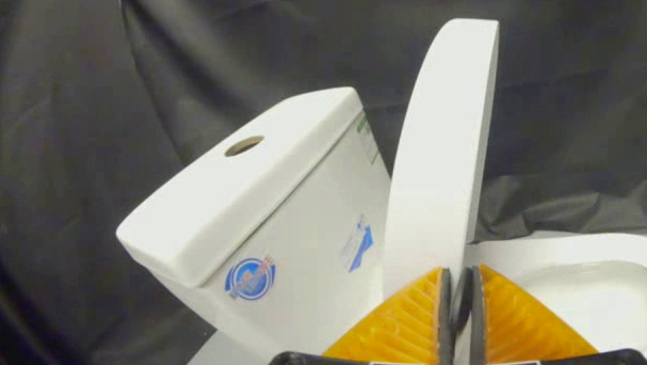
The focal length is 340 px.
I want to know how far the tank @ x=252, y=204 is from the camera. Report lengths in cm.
I'd estimate 28.7 centimetres.
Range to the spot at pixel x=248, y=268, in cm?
28.0 centimetres.
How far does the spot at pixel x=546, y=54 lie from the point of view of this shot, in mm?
That's 636 millimetres.
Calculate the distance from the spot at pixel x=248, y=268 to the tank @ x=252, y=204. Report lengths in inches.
I'd say 2.4 inches.
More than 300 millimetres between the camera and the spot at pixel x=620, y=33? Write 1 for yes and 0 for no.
1
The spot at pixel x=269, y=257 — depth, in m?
About 0.300 metres from the camera.
